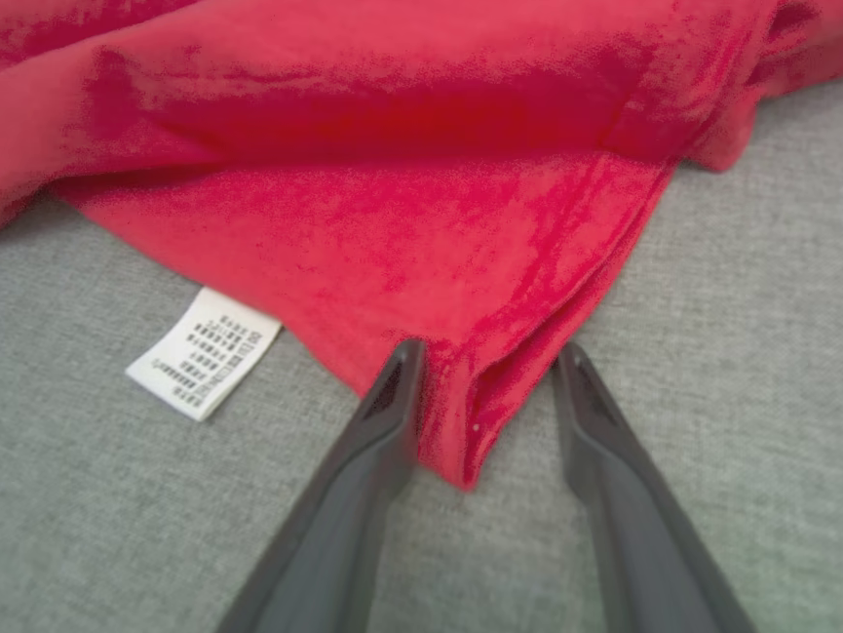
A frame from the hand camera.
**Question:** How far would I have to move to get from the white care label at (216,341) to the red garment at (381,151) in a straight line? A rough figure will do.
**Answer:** ~6 centimeters

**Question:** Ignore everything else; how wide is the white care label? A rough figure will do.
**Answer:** Close to 3 centimeters.

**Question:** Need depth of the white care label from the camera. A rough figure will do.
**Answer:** Around 11 centimeters.

